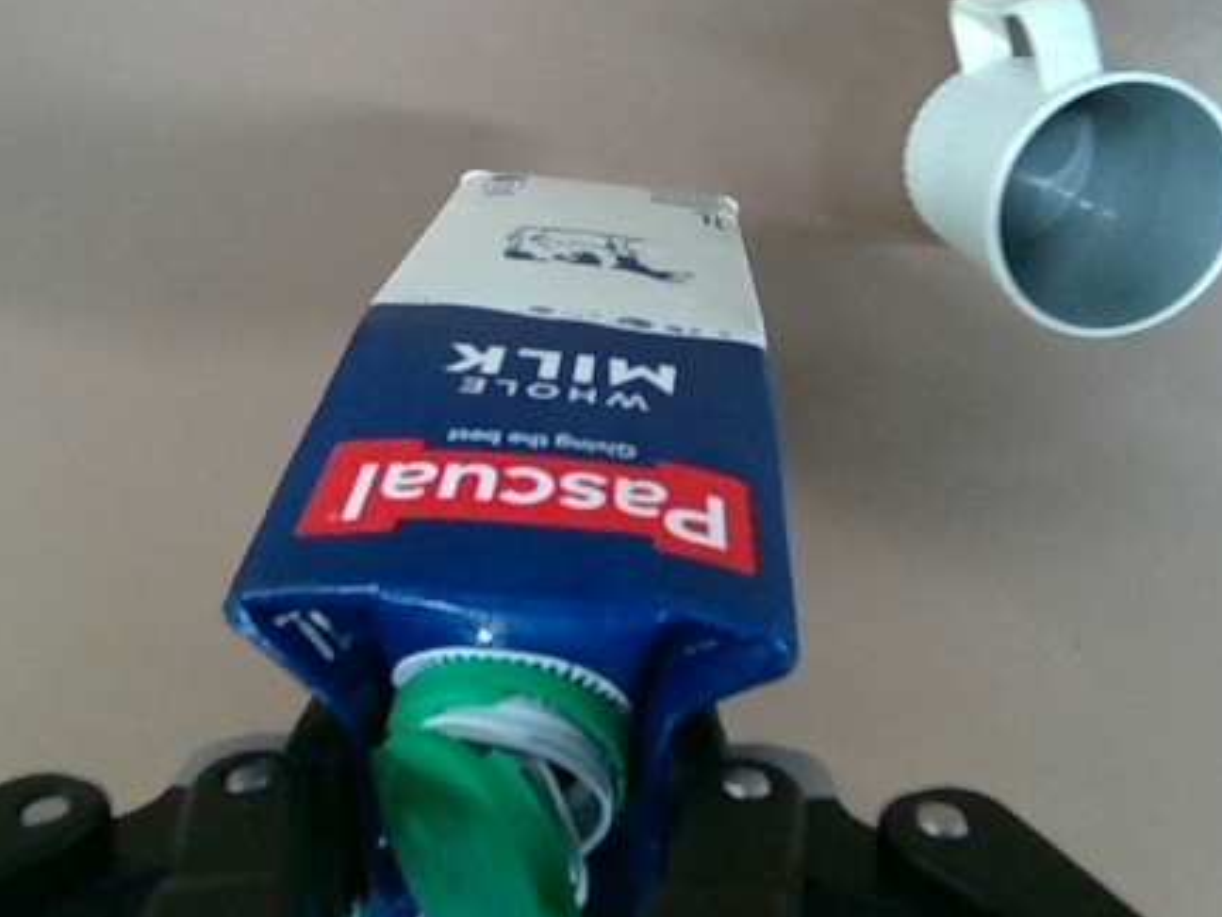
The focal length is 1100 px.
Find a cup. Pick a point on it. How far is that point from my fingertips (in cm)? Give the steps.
Where the fingertips would meet: pixel (522, 732), depth: about 16.4 cm
Cup: pixel (1087, 185), depth: about 42.3 cm
Ahead = object depth - fingertip depth = 42.3 - 16.4 = 25.9 cm
Right of the fingertips: about 20.3 cm
Down from the fingertips: about -11.4 cm
Distance = sqrt(ahead^2 + right^2 + down^2) = sqrt(25.9^2 + 20.3^2 + (-11.4)^2) = 34.8 cm
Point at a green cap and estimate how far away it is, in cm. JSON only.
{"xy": [479, 844], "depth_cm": 11.5}
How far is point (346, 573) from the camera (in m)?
0.119
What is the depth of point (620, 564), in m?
0.124
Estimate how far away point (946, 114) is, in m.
0.389
